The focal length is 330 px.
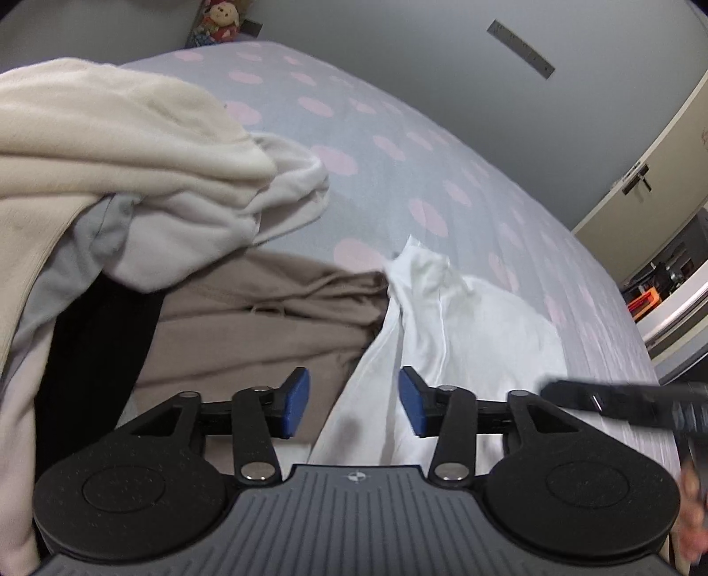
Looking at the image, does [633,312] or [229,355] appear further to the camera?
[633,312]

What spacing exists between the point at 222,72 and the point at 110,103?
1.389 ft

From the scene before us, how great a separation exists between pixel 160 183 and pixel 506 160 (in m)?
1.768

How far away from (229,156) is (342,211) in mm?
157

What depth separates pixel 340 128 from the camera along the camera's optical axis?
468 millimetres

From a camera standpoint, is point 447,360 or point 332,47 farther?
point 332,47

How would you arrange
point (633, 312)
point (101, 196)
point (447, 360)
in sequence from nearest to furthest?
1. point (101, 196)
2. point (447, 360)
3. point (633, 312)

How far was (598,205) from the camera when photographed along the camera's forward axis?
4.823ft

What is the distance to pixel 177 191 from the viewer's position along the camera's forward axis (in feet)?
0.488

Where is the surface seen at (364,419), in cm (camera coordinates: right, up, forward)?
(0.6, -7.5, 18.3)

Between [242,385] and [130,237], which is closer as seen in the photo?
[130,237]

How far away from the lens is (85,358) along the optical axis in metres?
0.104

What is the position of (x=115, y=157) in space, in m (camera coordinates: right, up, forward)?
(-0.108, 0.061, 0.108)

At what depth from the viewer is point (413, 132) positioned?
0.652m

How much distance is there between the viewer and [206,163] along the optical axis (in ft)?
0.539

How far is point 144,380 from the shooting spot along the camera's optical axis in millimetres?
126

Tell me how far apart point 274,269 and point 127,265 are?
112 mm

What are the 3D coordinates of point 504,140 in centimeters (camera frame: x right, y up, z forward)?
(78.2, 79.6, 144.2)

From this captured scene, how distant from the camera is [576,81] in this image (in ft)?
3.650

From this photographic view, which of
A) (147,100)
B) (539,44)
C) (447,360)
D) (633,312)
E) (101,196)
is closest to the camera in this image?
(101,196)

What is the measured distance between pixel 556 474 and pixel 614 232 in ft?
7.126

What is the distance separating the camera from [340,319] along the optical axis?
0.234 meters

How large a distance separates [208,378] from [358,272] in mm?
167
